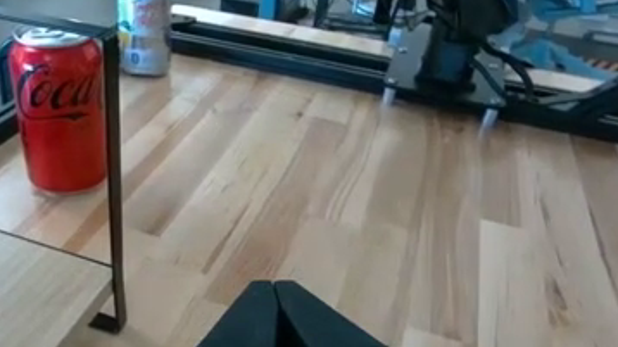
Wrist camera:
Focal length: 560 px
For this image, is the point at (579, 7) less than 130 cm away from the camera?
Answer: no
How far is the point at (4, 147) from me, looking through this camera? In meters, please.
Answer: 0.465 m
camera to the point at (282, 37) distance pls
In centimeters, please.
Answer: 74.6 cm
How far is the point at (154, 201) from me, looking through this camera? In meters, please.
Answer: 0.433 m
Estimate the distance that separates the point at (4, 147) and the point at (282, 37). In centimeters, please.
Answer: 39.5 cm
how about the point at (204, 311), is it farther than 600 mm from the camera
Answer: no
